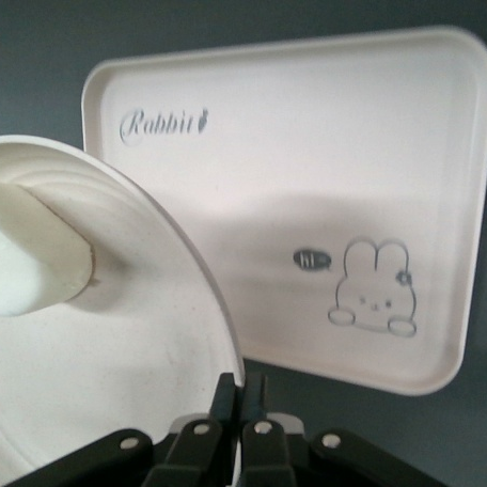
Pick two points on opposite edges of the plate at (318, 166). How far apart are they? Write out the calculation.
Actual size ≈ 22.6 cm
Edge pixels: (256, 359), (297, 42)
Apparent size = √((297 − 256)² + (359 − 42)²) = 320 px
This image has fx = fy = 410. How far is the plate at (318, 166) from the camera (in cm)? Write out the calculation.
Depth = focal length × actual size / apparent size = 410 × 22.6 / 320 = 29.0 cm
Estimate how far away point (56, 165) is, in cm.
16.5
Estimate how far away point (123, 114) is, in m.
0.33
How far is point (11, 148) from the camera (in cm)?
15.8
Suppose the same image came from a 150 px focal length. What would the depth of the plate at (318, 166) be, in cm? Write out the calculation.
Depth = focal length × actual size / apparent size = 150 × 22.6 / 320 = 10.6 cm
